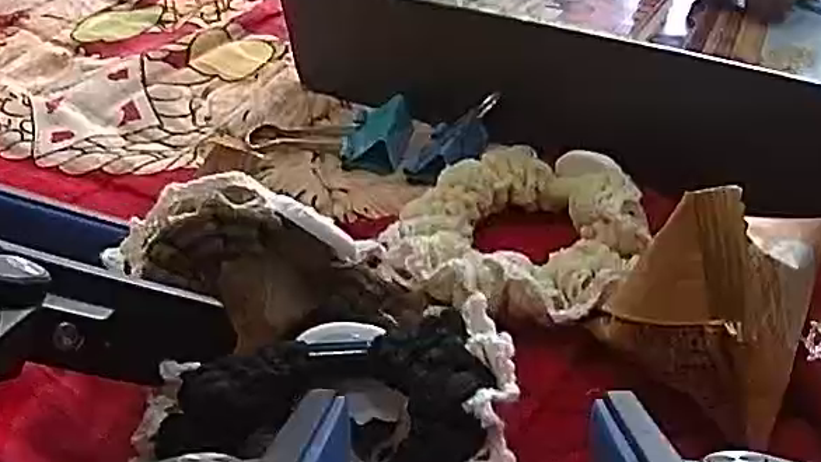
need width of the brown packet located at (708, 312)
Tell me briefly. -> To grasp the brown packet located at (708, 312), the gripper must open about 3.6 centimeters.
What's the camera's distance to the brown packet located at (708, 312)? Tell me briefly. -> The z-distance from the camera to the brown packet located at (708, 312) is 18.9 centimeters.
